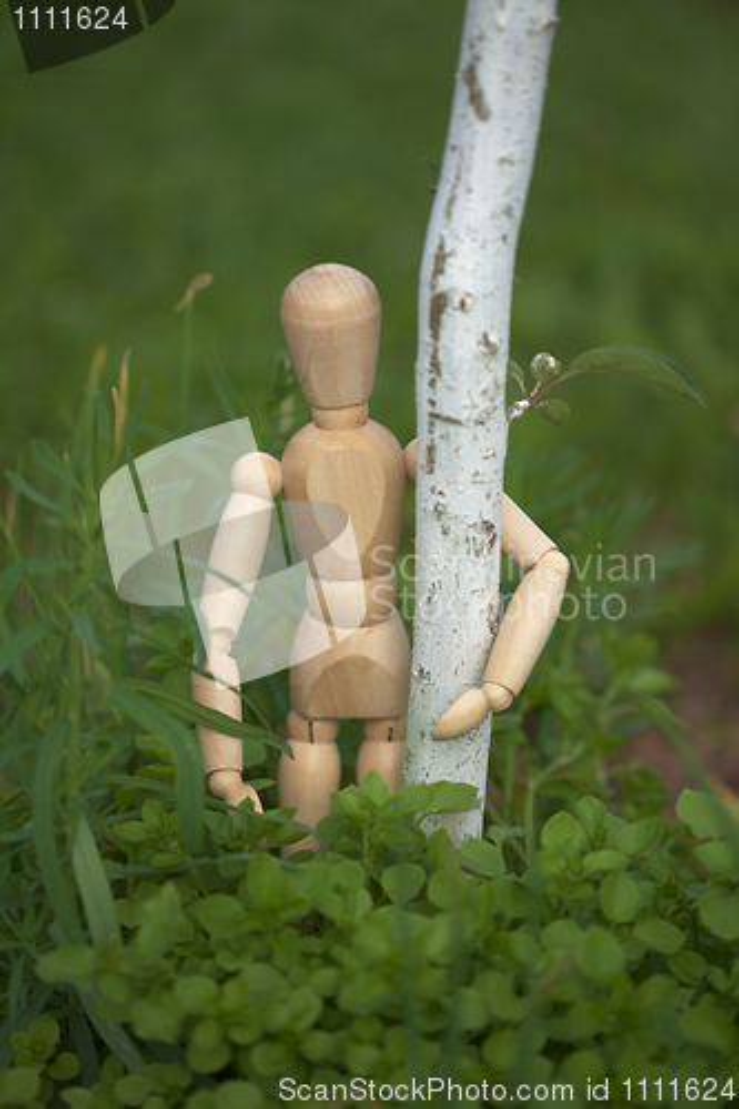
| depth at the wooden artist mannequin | 488mm |
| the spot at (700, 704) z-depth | 709mm |
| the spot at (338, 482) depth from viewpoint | 476mm |
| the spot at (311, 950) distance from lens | 433mm |
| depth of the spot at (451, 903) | 434mm |
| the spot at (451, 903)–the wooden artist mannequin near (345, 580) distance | 112mm |
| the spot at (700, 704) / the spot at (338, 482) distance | 301mm |
